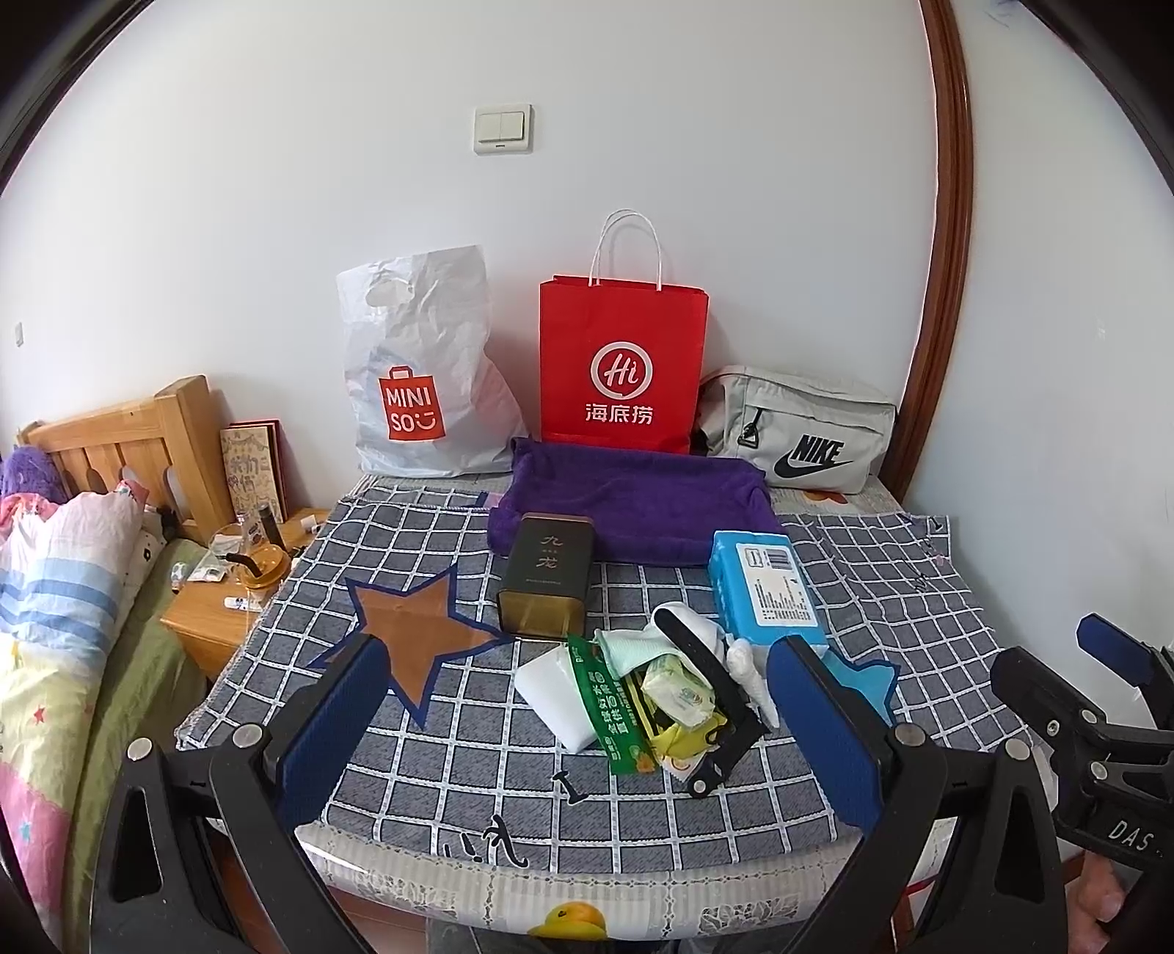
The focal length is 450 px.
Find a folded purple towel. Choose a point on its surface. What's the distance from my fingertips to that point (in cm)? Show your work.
Where the fingertips would meet: pixel (579, 627), depth ≈ 13.1 cm
Folded purple towel: pixel (632, 503), depth ≈ 60.7 cm
Forward = object depth - fingertip depth = 60.7 - 13.1 = 47.6 cm
Right of the fingertips ≈ 7.1 cm
Down from the fingertips ≈ -4.3 cm
Straight-line distance = sqrt(forward^2 + right^2 + down^2) = sqrt(47.6^2 + 7.1^2 + (-4.3)^2) = 48.3 cm
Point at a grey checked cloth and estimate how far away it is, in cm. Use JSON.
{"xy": [456, 734], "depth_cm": 32.5}
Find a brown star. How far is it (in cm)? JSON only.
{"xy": [423, 635], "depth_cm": 40.6}
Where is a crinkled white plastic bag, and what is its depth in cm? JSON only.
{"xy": [423, 375], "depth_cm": 51.6}
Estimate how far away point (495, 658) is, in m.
0.395
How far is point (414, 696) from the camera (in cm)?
34.9
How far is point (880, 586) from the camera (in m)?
0.479
